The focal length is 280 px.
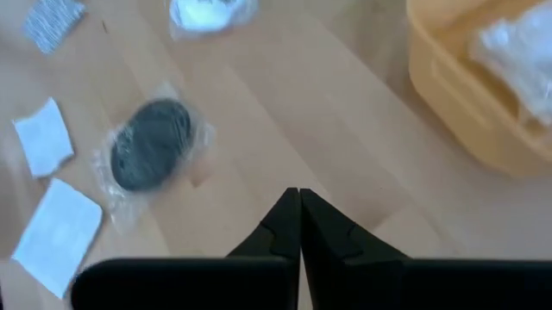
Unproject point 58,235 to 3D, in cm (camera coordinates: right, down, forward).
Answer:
(-22.1, 8.3, 28.4)

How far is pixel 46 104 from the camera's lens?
34.1cm

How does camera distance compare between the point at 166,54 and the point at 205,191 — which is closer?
the point at 205,191

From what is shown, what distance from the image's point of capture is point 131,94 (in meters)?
0.31

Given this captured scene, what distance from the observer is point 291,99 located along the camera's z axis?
9.94 inches

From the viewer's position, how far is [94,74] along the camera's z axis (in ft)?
1.09

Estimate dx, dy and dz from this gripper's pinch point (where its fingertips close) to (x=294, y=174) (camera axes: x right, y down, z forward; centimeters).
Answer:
(0.6, -0.2, 12.5)

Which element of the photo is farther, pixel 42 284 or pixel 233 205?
pixel 42 284

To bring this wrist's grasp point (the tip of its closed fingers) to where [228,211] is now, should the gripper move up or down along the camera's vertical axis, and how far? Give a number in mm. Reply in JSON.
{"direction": "down", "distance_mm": 30}

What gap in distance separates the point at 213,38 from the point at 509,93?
0.867 ft

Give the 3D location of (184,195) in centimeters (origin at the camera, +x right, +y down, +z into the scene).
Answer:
(-8.3, 3.8, 25.7)

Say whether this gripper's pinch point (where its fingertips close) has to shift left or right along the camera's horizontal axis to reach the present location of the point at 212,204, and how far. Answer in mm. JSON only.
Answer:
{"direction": "left", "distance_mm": 65}

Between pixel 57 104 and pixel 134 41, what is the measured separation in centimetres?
12.3

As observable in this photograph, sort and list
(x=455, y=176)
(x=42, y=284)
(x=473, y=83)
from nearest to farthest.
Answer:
(x=473, y=83) → (x=455, y=176) → (x=42, y=284)

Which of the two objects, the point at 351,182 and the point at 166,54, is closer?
the point at 351,182

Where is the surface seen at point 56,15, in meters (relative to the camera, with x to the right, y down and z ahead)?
(-0.301, -0.192, 0.383)

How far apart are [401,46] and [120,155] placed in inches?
11.04

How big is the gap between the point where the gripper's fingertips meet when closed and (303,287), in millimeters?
129

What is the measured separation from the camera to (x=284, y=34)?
10.76 inches

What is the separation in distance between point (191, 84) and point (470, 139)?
246 mm

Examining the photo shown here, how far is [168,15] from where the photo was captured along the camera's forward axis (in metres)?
0.32

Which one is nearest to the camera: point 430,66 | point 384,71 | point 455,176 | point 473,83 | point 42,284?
point 473,83

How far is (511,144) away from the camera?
0.14 metres

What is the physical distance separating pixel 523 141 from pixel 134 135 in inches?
11.58

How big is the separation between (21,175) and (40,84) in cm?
11.8

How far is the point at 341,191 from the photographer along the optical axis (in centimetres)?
22.0

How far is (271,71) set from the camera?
26.6cm
